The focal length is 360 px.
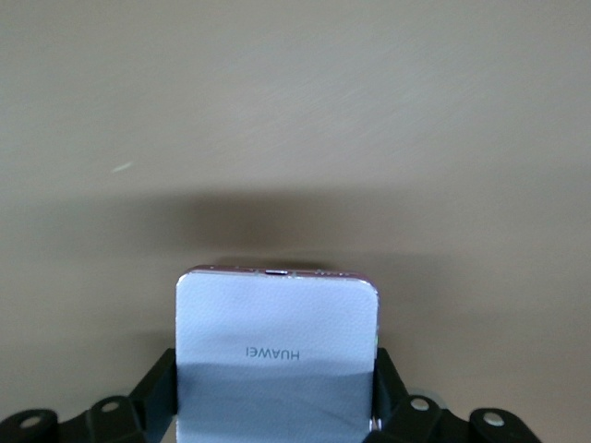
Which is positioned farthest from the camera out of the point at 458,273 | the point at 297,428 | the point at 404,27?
the point at 458,273

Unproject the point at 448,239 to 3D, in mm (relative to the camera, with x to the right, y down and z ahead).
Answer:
(73, 7, 174)

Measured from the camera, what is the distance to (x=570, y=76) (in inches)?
6.37

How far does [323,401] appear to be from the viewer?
13.5 centimetres

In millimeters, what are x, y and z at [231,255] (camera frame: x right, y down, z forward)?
(-32, 14, 171)

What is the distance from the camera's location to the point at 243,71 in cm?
15.7

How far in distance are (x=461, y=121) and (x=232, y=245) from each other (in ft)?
0.398

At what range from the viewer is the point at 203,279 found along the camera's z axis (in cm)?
13.7

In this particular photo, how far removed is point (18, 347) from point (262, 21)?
19.4 centimetres

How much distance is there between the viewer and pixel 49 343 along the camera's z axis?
0.576 ft

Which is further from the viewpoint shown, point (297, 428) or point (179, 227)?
point (179, 227)

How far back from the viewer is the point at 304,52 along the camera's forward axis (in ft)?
0.514

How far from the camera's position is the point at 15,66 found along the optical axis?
154 mm

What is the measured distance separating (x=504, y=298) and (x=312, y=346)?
4.28 inches

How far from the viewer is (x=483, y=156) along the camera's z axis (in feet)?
0.548

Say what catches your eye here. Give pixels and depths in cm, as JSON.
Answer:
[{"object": "pale-lilac phone", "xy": [277, 356], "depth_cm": 13.7}]

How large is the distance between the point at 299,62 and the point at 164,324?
0.457 feet

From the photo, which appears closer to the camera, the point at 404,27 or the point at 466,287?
the point at 404,27
